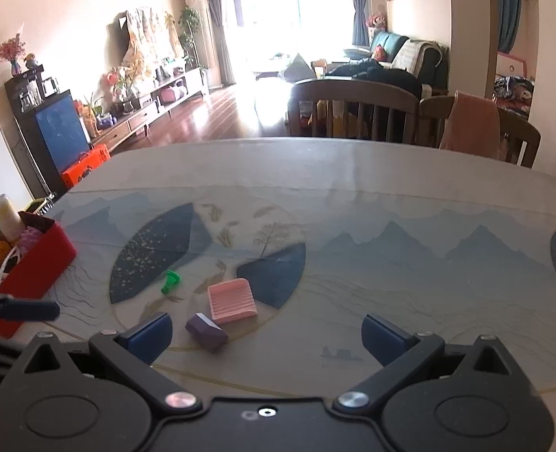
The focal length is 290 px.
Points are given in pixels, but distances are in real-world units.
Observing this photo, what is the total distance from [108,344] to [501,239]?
0.42 m

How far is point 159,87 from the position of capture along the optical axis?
3.25 metres

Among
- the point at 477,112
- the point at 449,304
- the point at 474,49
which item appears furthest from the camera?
the point at 474,49

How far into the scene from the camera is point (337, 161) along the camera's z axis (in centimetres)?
48.0

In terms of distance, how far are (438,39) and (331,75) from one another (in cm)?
88.0

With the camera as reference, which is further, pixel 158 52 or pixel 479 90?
pixel 158 52

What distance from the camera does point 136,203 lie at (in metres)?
0.45

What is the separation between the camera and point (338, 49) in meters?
3.93

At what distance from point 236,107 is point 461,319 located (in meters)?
3.65

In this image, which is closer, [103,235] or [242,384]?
[242,384]

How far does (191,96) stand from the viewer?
4089 millimetres

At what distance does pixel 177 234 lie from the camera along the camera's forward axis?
1.223ft

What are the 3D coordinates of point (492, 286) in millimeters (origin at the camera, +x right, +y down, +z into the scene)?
(237, 62, 256)

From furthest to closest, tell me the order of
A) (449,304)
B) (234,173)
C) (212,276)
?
(234,173) > (212,276) > (449,304)

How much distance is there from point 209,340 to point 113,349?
0.18 meters

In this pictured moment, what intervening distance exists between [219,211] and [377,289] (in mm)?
234

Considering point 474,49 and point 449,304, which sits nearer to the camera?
point 449,304

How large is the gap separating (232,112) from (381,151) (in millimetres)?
3135

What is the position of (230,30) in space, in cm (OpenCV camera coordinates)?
(-73.5, -316.7, 393.6)

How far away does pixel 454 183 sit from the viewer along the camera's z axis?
0.41 meters

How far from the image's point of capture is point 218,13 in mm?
3666

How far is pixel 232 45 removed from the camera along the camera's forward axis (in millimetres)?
4092

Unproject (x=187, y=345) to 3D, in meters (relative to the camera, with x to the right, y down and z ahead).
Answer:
(-0.083, 0.109, 0.245)
